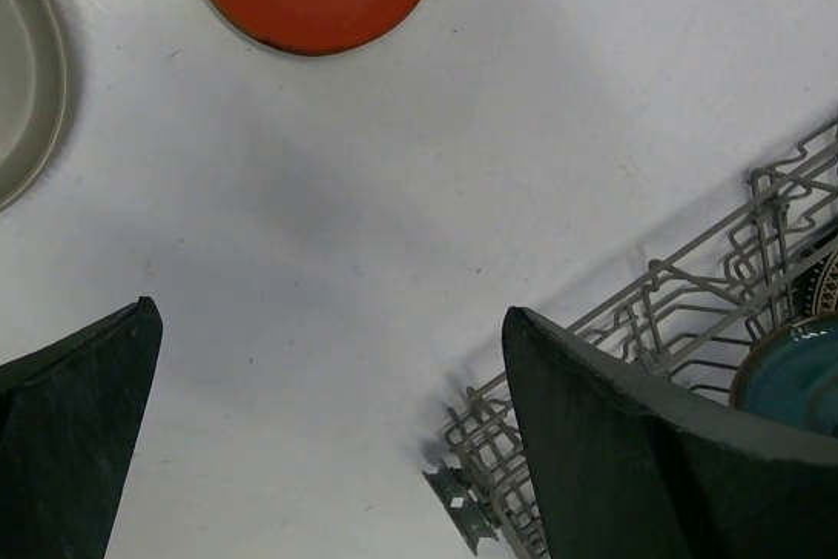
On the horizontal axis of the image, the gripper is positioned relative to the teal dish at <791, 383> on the left.
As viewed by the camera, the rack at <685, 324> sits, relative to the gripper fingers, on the right.
